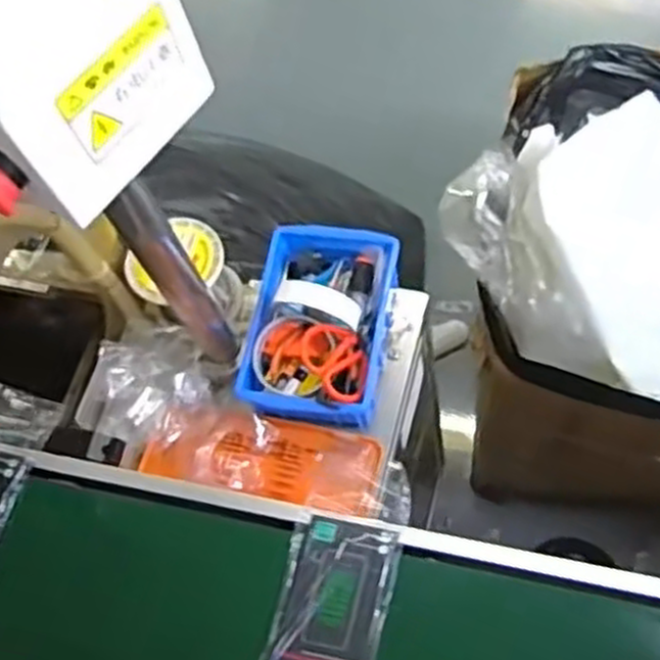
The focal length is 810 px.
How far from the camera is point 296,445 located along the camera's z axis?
2.702 feet

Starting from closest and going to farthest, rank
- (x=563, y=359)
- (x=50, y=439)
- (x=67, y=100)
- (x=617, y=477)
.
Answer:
(x=67, y=100)
(x=50, y=439)
(x=563, y=359)
(x=617, y=477)

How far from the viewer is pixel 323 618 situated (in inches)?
25.68

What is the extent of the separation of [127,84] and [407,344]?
0.47m

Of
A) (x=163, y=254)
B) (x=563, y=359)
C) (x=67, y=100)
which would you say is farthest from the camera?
(x=563, y=359)

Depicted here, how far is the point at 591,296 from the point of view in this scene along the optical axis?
3.276ft

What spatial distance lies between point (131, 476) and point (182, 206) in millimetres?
482

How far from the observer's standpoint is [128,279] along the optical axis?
2.779 ft

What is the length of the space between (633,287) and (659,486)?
539 mm

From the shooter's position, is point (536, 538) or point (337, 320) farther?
point (536, 538)

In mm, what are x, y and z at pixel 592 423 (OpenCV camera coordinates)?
(472, 169, 1408)

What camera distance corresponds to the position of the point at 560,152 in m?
1.02

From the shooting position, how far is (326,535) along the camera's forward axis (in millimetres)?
683

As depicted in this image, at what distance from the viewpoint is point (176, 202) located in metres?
1.15

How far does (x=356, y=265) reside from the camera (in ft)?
2.84

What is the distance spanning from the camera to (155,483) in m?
0.77

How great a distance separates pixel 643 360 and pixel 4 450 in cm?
71.2

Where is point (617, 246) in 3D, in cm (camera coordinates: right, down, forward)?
(36.8, -10.6, 101.7)

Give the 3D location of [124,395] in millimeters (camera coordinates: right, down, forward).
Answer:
(-209, 71, 862)

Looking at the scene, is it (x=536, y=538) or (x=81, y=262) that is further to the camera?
(x=536, y=538)

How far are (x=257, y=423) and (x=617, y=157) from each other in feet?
1.89

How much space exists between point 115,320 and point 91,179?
405mm

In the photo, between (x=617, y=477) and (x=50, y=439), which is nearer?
(x=50, y=439)
